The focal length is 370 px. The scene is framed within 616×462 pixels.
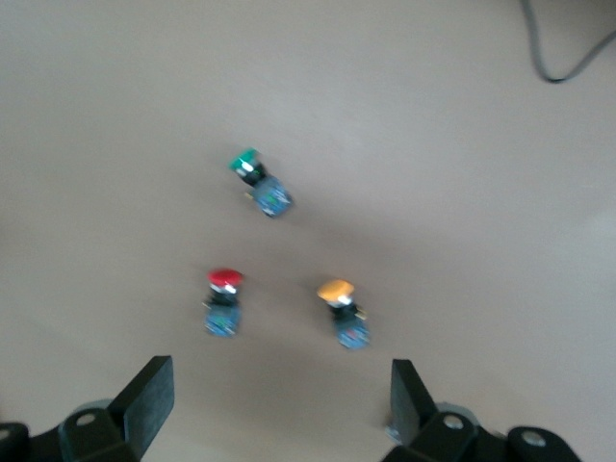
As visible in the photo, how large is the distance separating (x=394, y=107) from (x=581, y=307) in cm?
34.3

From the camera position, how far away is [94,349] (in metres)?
0.502

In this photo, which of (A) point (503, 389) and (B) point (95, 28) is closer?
(B) point (95, 28)

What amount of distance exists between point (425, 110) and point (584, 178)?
205mm

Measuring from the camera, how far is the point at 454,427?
10.1cm

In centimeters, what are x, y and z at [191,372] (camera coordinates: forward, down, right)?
(50.3, 18.9, -16.2)

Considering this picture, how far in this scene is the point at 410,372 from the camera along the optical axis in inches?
5.19

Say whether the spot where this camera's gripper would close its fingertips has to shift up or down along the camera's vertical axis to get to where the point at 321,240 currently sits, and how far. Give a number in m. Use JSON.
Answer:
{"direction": "up", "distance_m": 0.050}

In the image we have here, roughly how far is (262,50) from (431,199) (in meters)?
0.263

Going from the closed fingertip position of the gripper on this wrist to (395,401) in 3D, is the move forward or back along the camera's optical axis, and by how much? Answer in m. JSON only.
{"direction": "back", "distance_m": 0.026}

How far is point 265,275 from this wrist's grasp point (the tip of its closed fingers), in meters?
0.313

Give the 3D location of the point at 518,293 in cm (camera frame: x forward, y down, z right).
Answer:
(46.3, 7.6, 26.0)

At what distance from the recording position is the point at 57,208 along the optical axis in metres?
0.467

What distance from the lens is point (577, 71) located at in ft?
1.355

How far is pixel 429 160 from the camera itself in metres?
0.438

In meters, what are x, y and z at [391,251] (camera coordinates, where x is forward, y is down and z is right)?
(0.460, 0.024, 0.100)

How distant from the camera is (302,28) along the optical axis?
0.416 m

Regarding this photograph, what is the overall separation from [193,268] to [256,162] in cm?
16.2

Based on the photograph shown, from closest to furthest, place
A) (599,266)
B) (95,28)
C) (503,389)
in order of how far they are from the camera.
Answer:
(95,28) < (599,266) < (503,389)

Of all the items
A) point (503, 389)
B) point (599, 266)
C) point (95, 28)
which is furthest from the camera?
point (503, 389)

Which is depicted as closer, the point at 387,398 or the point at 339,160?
the point at 339,160

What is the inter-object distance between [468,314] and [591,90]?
11.55 inches

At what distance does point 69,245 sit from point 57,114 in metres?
0.163

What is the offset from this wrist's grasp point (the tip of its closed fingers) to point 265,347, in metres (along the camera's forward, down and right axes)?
(0.328, 0.093, -0.049)

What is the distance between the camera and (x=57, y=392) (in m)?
0.517

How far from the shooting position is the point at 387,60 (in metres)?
0.419
